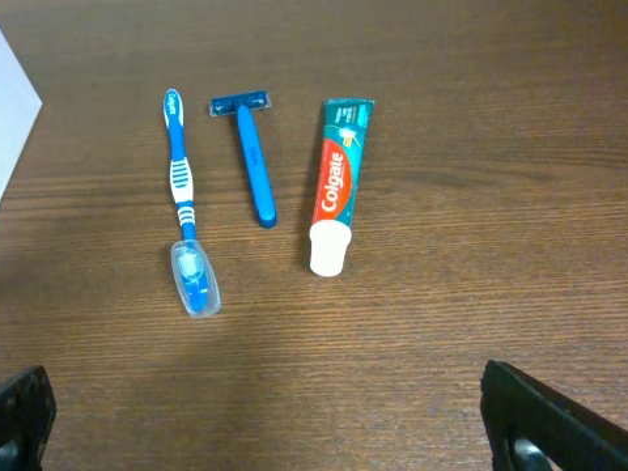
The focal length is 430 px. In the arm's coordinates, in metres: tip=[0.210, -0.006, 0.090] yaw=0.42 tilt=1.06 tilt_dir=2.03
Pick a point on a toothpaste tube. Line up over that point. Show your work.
Toothpaste tube: pixel (347, 111)
Where the gripper would land: (270, 459)
Error right in the image ≈ 0.054 m
Error up in the image ≈ 0.205 m
Image right, in the arm's axes = (cos(yaw), sin(yaw)) = (cos(0.42), sin(0.42)) = (0.913, 0.408)
Image up, in the arm's axes = (-sin(yaw), cos(yaw)) = (-0.408, 0.913)
Move = error right × image right + error up × image up = 0.054 × (0.913, 0.408) + 0.205 × (-0.408, 0.913) = (-0.034, 0.209) m
Target = tip + move = (0.210, -0.006) + (-0.034, 0.209) = (0.176, 0.203) m
Length of the move = √((-0.034)² + 0.209²) = 0.212 m
Already lined up (within 0.02 m)? 0.212 ≥ 0.02, so no
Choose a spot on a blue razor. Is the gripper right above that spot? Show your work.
Blue razor: pixel (254, 100)
Where the gripper would land: (270, 459)
Error right in the image ≈ -0.008 m
Error up in the image ≈ 0.228 m
Image right, in the arm's axes = (cos(yaw), sin(yaw)) = (cos(0.42), sin(0.42)) = (0.913, 0.408)
Image up, in the arm's axes = (-sin(yaw), cos(yaw)) = (-0.408, 0.913)
Move = error right × image right + error up × image up = -0.008 × (0.913, 0.408) + 0.228 × (-0.408, 0.913) = (-0.100, 0.205) m
Target = tip + move = (0.210, -0.006) + (-0.100, 0.205) = (0.110, 0.199) m
Length of the move = √((-0.100)² + 0.205²) = 0.228 m
Lined up (within 0.02 m)? 0.228 ≥ 0.02, so no
